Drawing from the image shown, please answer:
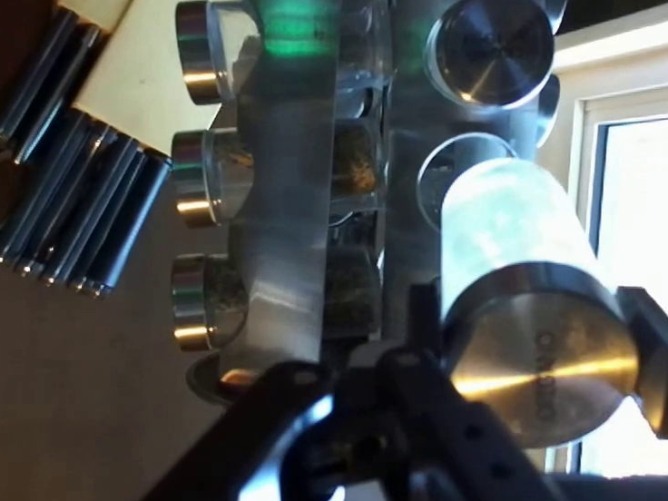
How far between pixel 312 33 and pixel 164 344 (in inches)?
17.22

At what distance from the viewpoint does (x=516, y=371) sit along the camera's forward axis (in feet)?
0.46

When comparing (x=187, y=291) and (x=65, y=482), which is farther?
(x=65, y=482)

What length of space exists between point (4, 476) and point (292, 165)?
0.48 metres

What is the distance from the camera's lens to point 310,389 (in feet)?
0.37

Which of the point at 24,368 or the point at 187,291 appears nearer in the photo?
the point at 187,291

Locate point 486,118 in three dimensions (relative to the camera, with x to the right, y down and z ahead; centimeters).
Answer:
(6.4, -5.6, 27.6)

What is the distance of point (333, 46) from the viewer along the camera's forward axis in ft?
0.92

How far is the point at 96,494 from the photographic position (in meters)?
0.64

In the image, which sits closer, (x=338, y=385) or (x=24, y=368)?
(x=338, y=385)

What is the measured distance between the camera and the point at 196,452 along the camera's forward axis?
0.10 m

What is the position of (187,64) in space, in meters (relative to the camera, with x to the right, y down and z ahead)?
(-0.062, -0.080, 0.295)

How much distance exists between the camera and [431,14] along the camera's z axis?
10.97 inches

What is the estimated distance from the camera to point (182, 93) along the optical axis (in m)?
0.53

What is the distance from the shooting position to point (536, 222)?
0.16 meters

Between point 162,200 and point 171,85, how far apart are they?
0.14 metres

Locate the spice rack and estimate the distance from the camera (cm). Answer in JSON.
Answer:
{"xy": [287, 162], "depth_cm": 28.6}

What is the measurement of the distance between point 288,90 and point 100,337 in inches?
16.43
